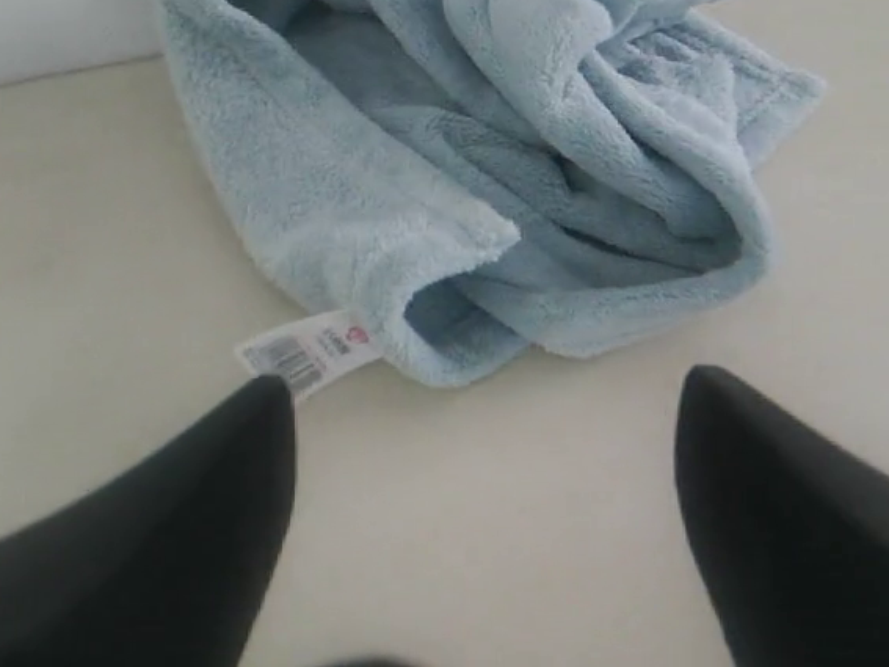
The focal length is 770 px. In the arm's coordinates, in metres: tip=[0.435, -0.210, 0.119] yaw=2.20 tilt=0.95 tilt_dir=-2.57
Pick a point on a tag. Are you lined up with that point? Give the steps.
Tag: at (308, 349)
Going straight down, the gripper lands at: (453, 607)
Gap right in the image ~ -0.053 m
Gap up in the image ~ 0.083 m
Image right, in the arm's axes = (cos(yaw), sin(yaw)) = (cos(2.20), sin(2.20)) = (-0.589, 0.808)
Image up, in the arm's axes = (-sin(yaw), cos(yaw)) = (-0.808, -0.589)
Move = gap right * image right + gap up * image up = -0.053 * (-0.589, 0.808) + 0.083 * (-0.808, -0.589) = (-0.036, -0.092) m
Target = tip + move = (0.435, -0.210) + (-0.036, -0.092) = (0.399, -0.302) m
Distance to move = sqrt((-0.036)**2 + (-0.092)**2) = 0.099 m
Lined up (within 0.02 m)? 0.099 >= 0.02, so no
